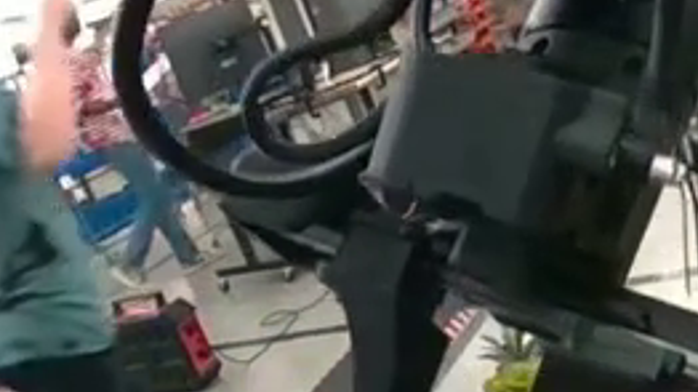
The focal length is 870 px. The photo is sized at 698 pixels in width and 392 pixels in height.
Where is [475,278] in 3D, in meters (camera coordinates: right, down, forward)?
(0.036, 0.024, 0.248)

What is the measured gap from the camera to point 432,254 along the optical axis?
255mm

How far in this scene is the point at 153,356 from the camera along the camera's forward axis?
357.0cm

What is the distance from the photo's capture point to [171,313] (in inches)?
137.66

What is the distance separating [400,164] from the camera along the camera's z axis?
212 mm

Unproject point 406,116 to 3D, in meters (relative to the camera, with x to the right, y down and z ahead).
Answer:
(0.014, -0.019, 0.211)

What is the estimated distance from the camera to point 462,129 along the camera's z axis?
0.205 m

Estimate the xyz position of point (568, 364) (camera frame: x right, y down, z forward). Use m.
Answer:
(0.057, 0.044, 0.222)

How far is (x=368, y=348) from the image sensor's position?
24.9cm

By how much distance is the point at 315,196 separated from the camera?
26.2 cm

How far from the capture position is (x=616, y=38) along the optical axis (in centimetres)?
25.0

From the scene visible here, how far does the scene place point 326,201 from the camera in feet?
0.863
